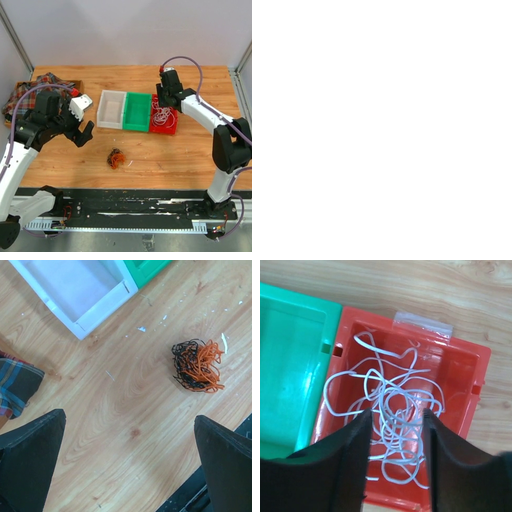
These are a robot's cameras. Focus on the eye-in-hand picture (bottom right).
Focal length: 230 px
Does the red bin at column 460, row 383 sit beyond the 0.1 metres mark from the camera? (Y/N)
Y

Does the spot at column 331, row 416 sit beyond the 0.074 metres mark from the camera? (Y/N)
Y

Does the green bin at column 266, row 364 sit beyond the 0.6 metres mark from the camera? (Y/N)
N

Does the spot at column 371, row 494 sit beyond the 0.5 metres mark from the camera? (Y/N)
N

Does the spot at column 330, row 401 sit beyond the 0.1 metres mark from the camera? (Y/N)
Y

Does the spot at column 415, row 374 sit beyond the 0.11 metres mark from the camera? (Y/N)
Y

